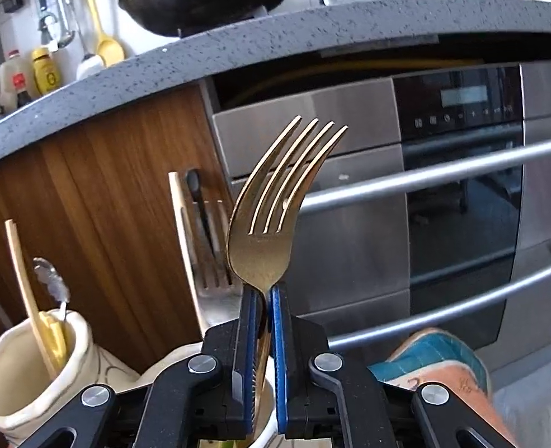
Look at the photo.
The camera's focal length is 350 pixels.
farther from viewpoint the spot at (547, 144) vs the spot at (359, 26): the spot at (547, 144)
depth of the spot at (373, 279): 44.8cm
further back: the spot at (130, 177) or the spot at (83, 58): the spot at (83, 58)
3D distance between the spot at (547, 144) and the spot at (359, 26): 28.5cm
